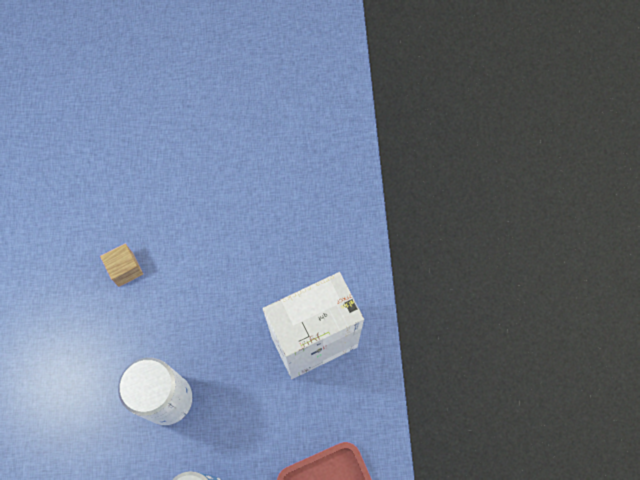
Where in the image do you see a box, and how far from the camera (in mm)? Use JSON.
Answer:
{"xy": [314, 325], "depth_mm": 798}

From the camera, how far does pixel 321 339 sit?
2.603 ft

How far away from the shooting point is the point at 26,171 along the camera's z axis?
104.1 cm

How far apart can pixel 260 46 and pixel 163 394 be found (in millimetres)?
571

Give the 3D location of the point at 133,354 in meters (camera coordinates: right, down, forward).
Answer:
(-0.248, 0.152, 0.950)

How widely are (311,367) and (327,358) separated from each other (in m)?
0.03

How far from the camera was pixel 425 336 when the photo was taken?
1651mm

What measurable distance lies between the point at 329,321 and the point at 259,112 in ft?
1.33

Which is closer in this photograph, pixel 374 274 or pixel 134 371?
pixel 134 371

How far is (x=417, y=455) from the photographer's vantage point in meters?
1.56

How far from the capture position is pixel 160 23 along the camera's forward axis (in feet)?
3.70

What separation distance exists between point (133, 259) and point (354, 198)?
1.047 ft

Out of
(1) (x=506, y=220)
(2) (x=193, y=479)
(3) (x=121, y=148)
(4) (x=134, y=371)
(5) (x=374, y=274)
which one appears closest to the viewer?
(2) (x=193, y=479)

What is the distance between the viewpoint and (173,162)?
3.430 feet

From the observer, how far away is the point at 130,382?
816 millimetres

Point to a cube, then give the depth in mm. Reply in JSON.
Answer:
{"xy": [121, 265], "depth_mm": 952}

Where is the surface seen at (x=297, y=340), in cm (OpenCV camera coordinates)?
(-2.5, 11.2, 79.2)

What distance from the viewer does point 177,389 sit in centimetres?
83.1

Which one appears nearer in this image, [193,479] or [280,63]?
[193,479]
